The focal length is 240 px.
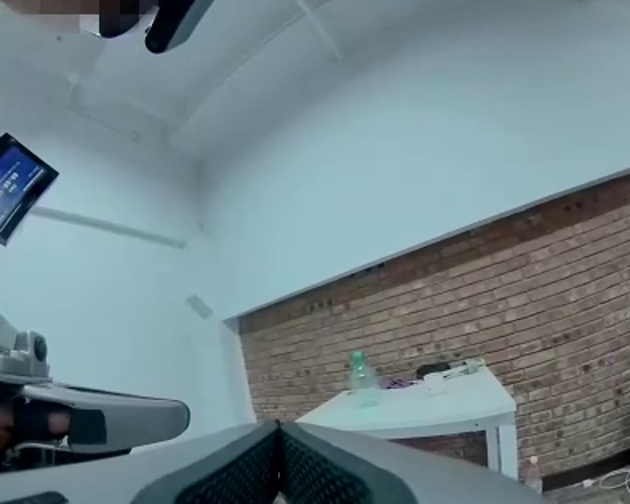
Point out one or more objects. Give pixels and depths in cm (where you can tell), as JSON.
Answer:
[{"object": "white table", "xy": [418, 404], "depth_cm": 77.8}, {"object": "clear bottle", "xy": [363, 368]}]

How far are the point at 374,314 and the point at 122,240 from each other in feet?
5.838

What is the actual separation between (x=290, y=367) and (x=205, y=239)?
4.473 ft

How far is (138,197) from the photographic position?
5.458 feet

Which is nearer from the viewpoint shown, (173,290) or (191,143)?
(173,290)

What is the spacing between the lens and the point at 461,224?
3.777 ft

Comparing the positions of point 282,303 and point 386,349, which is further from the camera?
point 282,303

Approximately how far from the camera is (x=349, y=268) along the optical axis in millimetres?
1380

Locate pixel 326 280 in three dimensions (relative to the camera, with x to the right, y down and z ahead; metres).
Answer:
(0.074, 0.170, 1.455)

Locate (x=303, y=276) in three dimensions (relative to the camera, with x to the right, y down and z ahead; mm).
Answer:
(-73, 148, 1514)

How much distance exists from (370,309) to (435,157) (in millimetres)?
925

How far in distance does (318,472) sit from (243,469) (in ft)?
0.090

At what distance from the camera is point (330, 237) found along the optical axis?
148.7 centimetres

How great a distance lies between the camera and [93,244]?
4.056ft

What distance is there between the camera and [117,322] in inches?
46.51

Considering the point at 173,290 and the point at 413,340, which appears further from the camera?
the point at 173,290

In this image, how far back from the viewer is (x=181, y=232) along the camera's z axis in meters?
1.920

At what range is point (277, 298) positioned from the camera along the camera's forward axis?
1.568 metres
